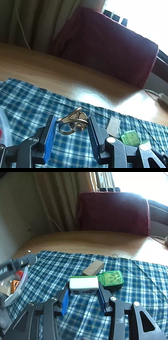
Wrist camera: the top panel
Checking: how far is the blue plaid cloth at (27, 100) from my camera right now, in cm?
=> Looks like 22.0 centimeters.
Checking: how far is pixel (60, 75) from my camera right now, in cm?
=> Looks like 34.5 centimeters.
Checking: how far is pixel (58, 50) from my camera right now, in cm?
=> Looks like 52.2 centimeters.
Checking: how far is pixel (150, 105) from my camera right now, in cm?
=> Looks like 42.0 centimeters.
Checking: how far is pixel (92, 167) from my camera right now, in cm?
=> Looks like 15.9 centimeters.
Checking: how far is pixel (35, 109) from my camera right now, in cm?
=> Looks like 21.5 centimeters.
